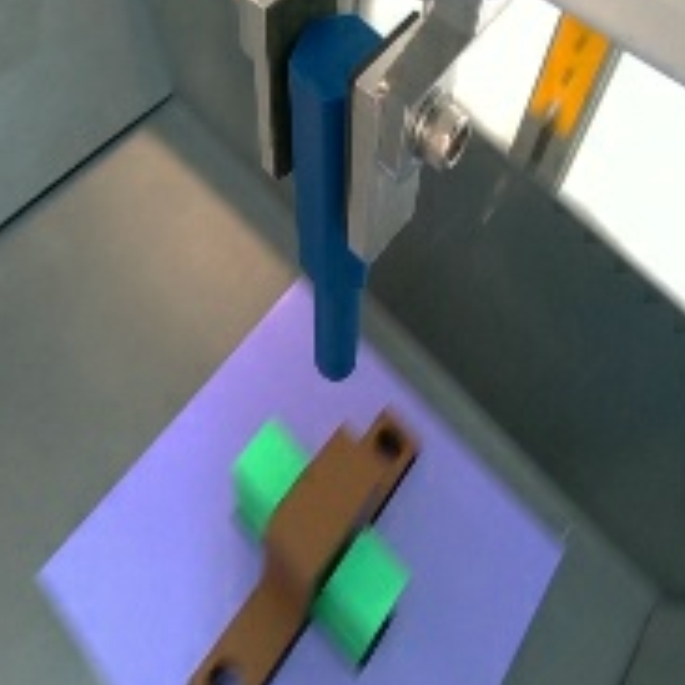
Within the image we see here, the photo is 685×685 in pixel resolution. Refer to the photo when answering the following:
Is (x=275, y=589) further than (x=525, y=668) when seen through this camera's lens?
No

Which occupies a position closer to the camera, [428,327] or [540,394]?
[540,394]

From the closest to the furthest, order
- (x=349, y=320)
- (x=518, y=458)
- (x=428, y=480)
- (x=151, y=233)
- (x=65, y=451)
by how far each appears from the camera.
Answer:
(x=349, y=320), (x=428, y=480), (x=65, y=451), (x=518, y=458), (x=151, y=233)

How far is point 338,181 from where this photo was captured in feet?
0.452

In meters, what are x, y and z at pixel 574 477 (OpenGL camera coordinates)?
(0.171, -0.074, -0.447)

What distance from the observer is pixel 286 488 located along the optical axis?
0.320 metres

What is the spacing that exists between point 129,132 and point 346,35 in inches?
18.82

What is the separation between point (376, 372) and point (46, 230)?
306 mm

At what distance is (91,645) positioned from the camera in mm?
325

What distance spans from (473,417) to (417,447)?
0.101 m

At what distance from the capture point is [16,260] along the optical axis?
47.7cm

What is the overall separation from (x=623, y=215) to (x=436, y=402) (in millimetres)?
180

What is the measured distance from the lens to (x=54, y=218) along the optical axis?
498 millimetres

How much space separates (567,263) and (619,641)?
20.2 cm

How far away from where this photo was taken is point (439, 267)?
1.498 feet

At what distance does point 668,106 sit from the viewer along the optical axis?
1.350 feet

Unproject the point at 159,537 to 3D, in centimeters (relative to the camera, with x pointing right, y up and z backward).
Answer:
(-11.2, -8.9, -35.3)

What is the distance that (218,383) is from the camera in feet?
1.309

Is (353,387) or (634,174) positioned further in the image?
(634,174)

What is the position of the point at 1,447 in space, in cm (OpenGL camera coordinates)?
(-24.9, -5.8, -41.3)

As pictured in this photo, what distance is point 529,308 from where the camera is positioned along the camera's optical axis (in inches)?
16.71

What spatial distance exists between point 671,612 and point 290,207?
0.377 metres

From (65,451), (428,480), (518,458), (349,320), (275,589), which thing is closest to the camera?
(349,320)
